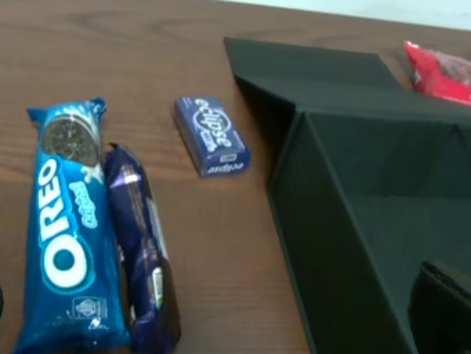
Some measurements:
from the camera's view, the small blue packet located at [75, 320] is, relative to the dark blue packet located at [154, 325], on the left.
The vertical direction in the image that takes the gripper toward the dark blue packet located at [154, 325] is down.
